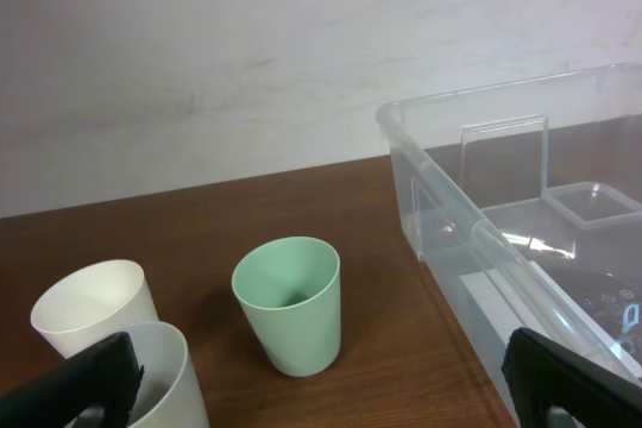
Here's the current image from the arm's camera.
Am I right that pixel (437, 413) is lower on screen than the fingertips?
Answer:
Yes.
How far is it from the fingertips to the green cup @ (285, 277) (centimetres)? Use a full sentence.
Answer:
The distance separating the green cup @ (285, 277) from the fingertips is 22.3cm.
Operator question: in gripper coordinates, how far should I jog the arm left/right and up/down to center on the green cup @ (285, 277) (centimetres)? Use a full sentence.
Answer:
The sideways and vertical offset from the gripper's axis to the green cup @ (285, 277) is 3.2cm left and 11.2cm down.
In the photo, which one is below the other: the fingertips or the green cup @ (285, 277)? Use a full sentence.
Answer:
The fingertips appear below the green cup @ (285, 277) in the photo.
